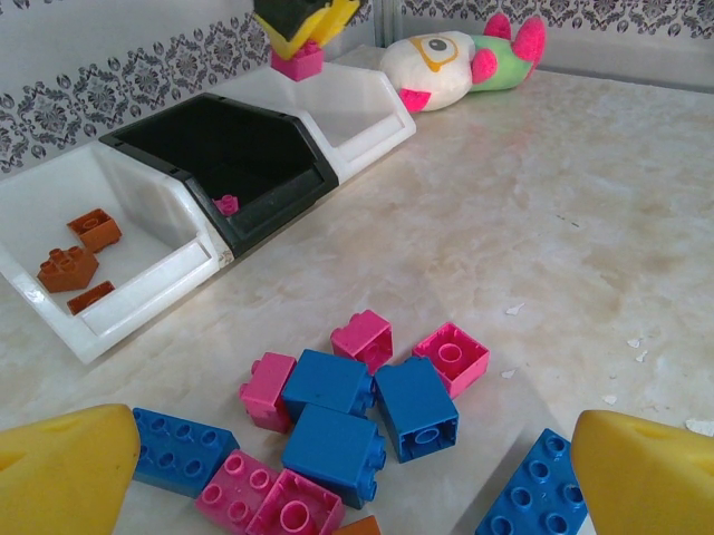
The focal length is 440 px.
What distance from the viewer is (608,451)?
8.2 centimetres

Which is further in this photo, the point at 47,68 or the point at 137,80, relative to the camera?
the point at 137,80

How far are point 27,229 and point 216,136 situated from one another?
0.654 ft

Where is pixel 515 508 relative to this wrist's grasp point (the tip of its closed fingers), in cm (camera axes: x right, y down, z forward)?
(7.1, 6.9, 9.5)

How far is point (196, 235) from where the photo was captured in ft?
1.08

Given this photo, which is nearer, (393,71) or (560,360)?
(560,360)

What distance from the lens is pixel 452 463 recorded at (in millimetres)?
227

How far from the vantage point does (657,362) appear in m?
0.26

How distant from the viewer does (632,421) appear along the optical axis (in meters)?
0.08

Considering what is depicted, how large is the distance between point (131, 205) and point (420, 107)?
0.33 meters

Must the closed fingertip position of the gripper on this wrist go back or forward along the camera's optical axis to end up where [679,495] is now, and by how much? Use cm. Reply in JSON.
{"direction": "back", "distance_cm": 2.9}

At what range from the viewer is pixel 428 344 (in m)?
0.26

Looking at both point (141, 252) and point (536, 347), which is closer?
point (536, 347)

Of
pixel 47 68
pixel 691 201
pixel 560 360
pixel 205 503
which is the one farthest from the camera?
pixel 47 68

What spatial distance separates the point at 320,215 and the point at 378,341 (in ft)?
0.57

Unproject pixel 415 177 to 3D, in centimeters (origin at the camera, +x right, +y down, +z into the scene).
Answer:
(6.5, -9.2, 43.4)

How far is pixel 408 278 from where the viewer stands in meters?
0.33

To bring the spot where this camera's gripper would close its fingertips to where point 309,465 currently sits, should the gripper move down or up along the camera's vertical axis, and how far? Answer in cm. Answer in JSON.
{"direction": "down", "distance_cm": 5.5}

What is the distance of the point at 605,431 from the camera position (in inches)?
3.27

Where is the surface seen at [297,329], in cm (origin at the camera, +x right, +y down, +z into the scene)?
(-3.6, 4.0, 30.6)

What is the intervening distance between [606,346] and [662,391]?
1.47 inches

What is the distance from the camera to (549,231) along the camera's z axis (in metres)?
0.35

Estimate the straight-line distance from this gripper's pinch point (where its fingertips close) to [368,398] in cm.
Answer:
15.3

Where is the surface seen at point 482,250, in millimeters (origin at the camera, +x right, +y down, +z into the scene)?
(105, -16, 345)

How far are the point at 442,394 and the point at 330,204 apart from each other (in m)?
0.24

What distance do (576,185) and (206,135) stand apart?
370mm

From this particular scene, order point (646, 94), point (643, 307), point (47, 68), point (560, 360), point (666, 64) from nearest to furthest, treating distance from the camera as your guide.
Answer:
point (560, 360)
point (643, 307)
point (47, 68)
point (646, 94)
point (666, 64)
